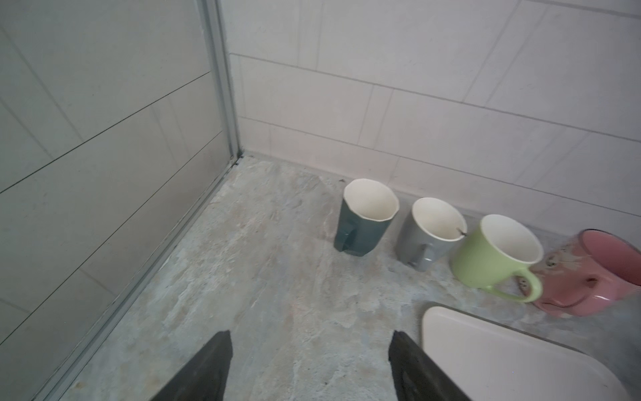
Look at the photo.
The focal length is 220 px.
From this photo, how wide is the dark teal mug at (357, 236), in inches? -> 3.0
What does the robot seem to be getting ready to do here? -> Picking up or arranging mugs
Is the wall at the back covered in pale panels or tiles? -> Yes, the back wall is covered in pale panels or tiles.
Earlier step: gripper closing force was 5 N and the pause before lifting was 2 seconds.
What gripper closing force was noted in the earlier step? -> The gripper closing force was 5 N.
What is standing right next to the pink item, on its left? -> A light green mug is right next to the pink one.
